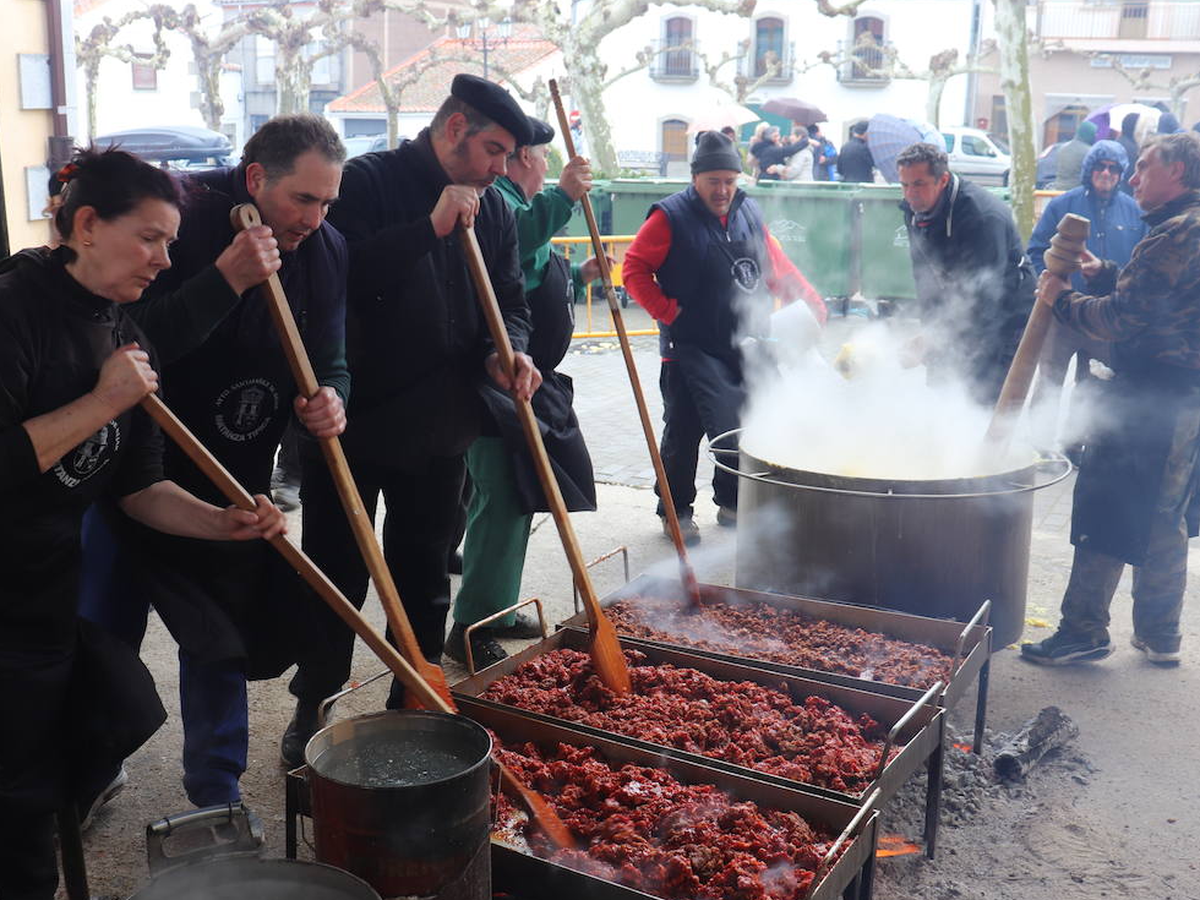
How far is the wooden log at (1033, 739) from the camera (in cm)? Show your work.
Edges: (997, 777), (1066, 715)
Real size ≈ 35.0 cm
Apparent size = √((1066 − 997)² + (777 − 715)²) = 93 px
Focal length ≈ 1230 px
Distance from the camera = focal length × real size / apparent size = 1230 × 35.0 / 93 = 462.9 cm
